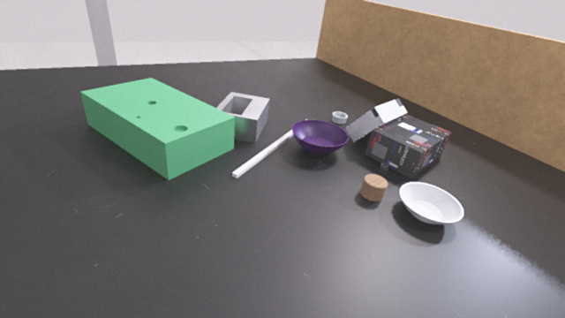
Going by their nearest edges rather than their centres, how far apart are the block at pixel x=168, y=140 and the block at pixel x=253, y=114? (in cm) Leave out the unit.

0.6

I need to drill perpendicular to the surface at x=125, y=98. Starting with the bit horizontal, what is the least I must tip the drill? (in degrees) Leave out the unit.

90

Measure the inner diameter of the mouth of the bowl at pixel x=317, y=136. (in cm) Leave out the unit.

9.6

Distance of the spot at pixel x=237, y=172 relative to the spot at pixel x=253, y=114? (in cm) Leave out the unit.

12.9

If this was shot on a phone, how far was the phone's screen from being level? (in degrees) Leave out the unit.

58

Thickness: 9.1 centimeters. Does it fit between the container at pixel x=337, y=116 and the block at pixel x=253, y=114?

Yep.

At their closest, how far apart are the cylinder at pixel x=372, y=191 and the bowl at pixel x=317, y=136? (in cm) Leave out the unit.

7.2

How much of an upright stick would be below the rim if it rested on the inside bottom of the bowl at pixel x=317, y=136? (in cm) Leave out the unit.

2.5

